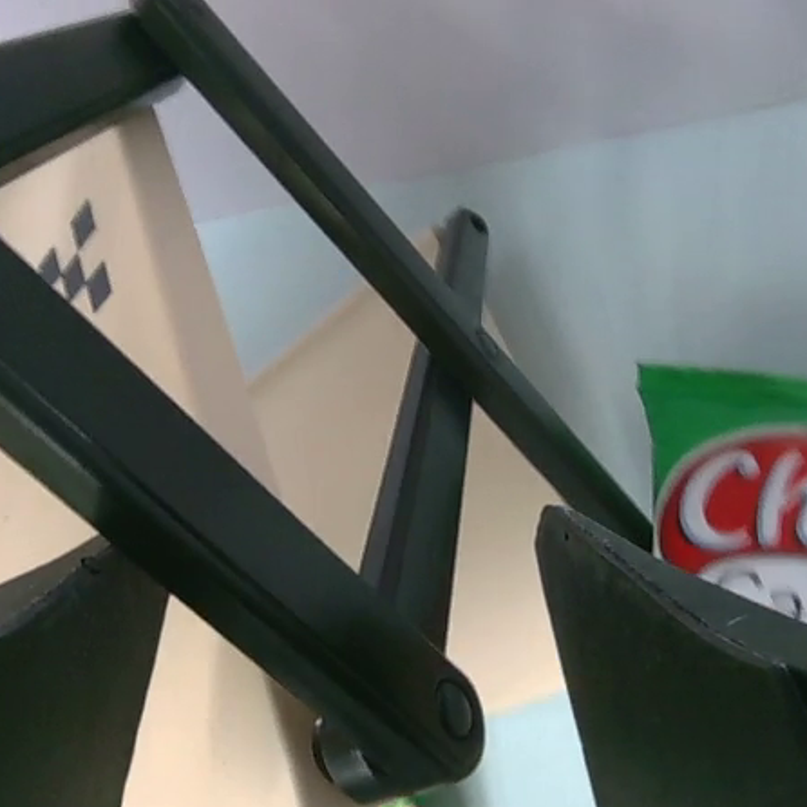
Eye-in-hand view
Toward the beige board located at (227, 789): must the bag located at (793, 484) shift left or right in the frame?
Left
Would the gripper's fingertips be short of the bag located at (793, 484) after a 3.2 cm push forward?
Yes
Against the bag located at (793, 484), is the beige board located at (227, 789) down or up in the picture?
Down
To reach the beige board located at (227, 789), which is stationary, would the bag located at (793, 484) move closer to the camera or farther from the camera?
Closer
